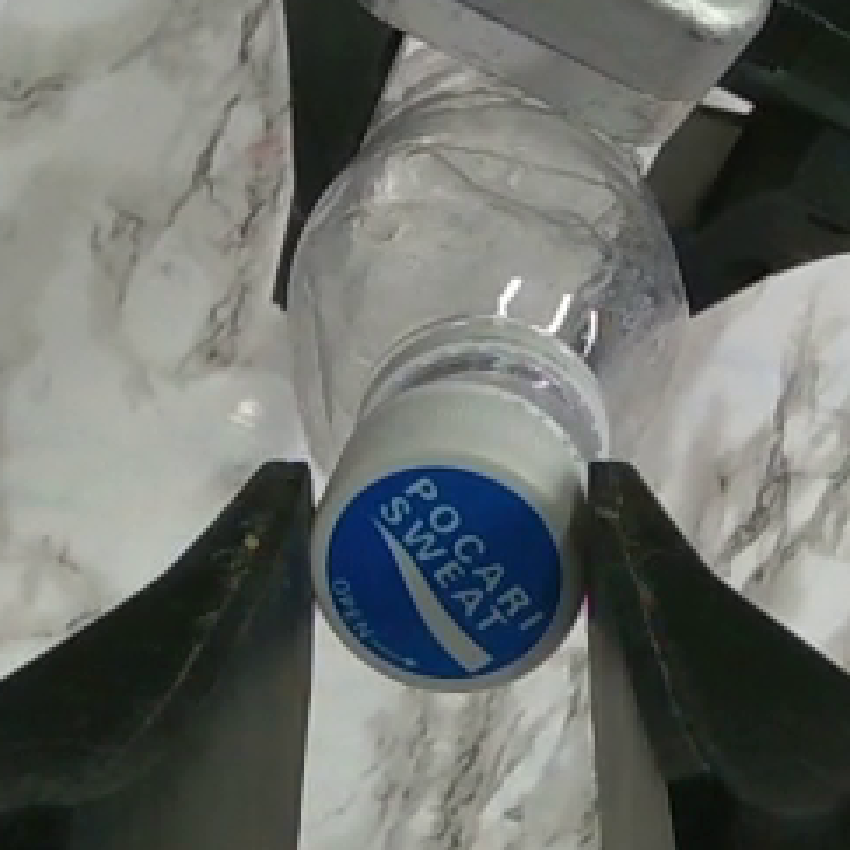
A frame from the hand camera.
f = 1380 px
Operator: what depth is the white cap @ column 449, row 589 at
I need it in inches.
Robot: 5.6 inches, roughly.
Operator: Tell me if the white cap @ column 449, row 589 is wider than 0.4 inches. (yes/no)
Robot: Yes
